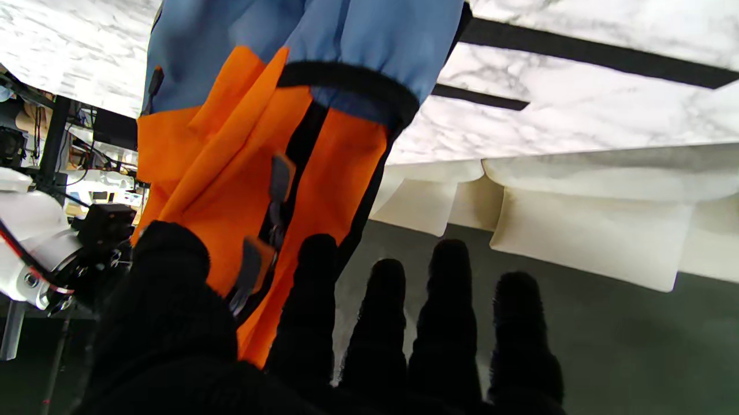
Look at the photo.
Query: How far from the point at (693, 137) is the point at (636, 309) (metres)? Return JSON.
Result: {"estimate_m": 0.321}
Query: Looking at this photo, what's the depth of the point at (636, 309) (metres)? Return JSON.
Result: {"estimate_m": 0.512}
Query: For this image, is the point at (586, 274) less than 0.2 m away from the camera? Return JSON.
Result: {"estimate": false}
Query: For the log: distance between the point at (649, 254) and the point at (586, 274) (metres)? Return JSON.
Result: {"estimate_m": 0.097}
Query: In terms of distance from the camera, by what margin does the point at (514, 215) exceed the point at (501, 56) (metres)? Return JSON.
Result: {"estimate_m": 0.426}
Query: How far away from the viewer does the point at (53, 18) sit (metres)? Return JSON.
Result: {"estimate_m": 0.367}
